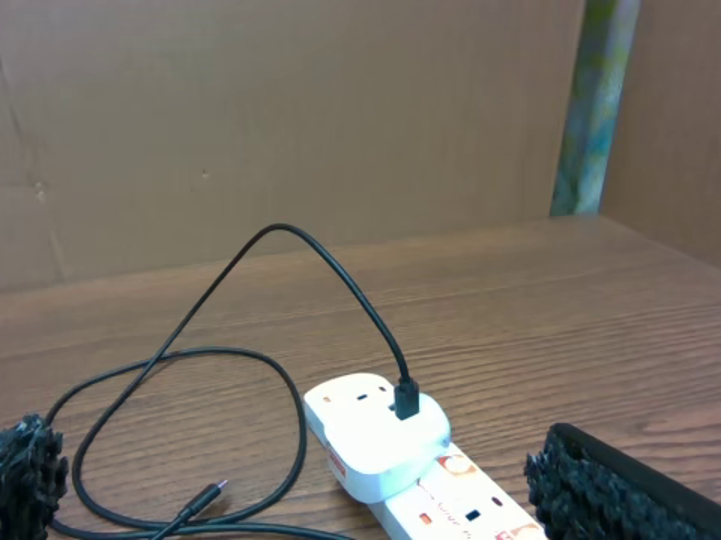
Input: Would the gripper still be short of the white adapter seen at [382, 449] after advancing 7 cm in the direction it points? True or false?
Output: true
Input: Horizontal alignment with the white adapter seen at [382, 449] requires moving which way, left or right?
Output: right
